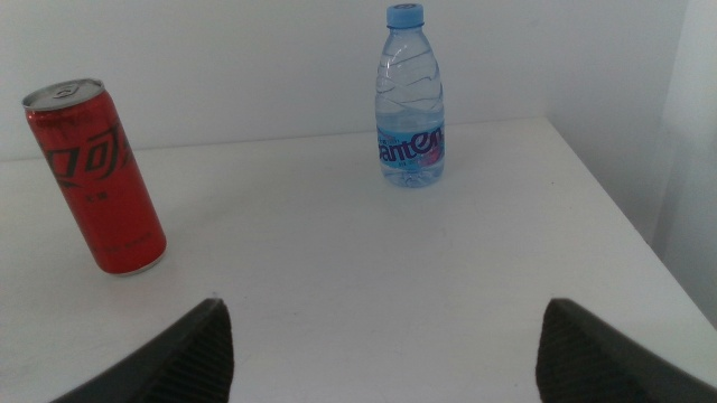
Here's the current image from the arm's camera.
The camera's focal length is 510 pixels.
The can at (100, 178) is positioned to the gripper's left.
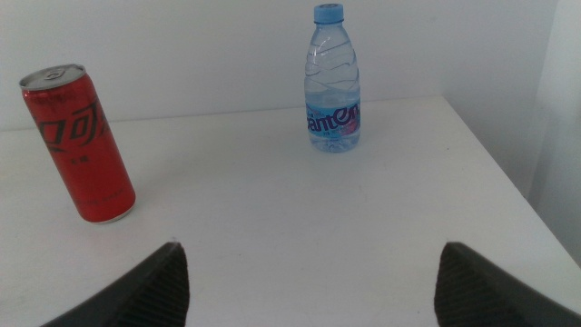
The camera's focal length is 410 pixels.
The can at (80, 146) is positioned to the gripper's left.
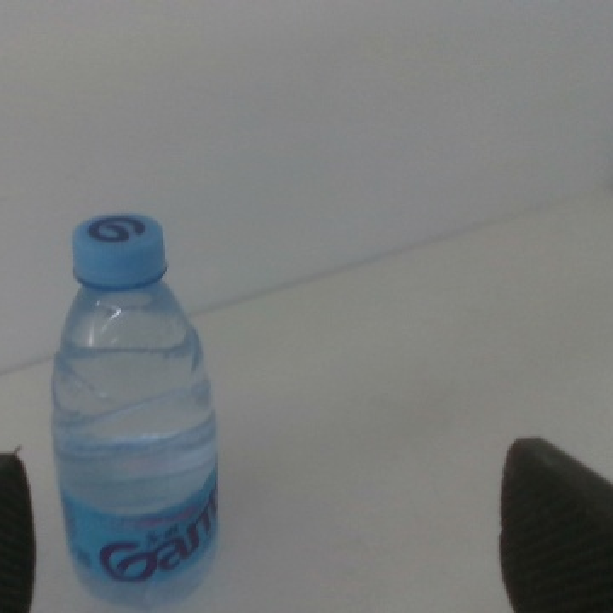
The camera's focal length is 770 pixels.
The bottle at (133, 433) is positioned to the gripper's left.
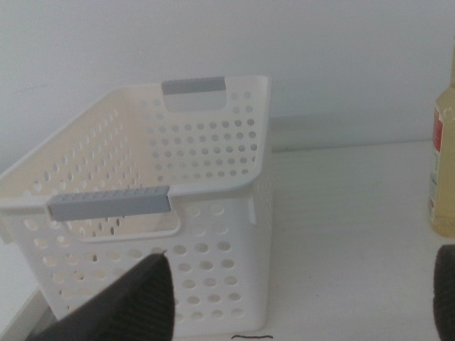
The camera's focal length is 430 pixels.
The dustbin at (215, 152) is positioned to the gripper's left.
